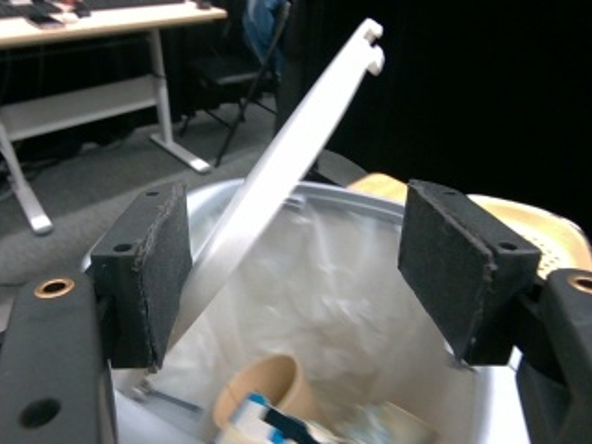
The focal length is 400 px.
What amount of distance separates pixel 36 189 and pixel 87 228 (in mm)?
435

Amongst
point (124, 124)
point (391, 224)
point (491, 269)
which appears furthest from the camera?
point (124, 124)

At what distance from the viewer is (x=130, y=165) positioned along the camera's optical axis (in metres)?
2.04

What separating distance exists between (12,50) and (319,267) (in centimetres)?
188.7

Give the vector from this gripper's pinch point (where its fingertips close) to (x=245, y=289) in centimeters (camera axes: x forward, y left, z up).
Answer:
(20.4, 3.8, -5.7)

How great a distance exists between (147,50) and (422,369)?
7.085ft

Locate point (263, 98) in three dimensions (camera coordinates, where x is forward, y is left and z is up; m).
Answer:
(2.745, 0.225, 0.844)

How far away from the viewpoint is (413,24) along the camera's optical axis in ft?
4.48

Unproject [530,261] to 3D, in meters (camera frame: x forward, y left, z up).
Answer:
(0.074, -0.042, -0.007)

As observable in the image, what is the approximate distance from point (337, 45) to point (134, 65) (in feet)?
3.55

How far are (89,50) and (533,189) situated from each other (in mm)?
1894

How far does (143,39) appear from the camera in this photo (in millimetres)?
1967

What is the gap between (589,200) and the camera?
1.08 m

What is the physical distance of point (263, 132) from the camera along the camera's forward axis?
2.46 meters

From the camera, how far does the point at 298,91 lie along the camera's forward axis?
1713 mm

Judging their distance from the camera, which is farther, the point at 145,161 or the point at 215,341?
the point at 145,161

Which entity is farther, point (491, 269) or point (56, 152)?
point (56, 152)

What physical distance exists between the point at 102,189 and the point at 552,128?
176.2cm

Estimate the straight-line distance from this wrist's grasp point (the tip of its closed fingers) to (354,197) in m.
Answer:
0.16

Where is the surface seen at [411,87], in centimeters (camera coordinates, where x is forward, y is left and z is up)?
(145.2, -40.9, 47.7)

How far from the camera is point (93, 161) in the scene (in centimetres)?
204.0

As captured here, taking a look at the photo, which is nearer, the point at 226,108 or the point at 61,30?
the point at 61,30

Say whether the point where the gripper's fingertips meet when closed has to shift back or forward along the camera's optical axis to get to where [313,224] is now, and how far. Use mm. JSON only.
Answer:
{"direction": "forward", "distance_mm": 166}

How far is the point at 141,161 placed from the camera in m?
2.08

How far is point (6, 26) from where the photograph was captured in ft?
4.10

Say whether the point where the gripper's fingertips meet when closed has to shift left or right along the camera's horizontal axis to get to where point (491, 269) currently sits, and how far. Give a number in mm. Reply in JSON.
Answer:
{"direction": "right", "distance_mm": 37}

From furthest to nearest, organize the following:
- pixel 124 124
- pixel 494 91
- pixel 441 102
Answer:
pixel 124 124 > pixel 441 102 > pixel 494 91
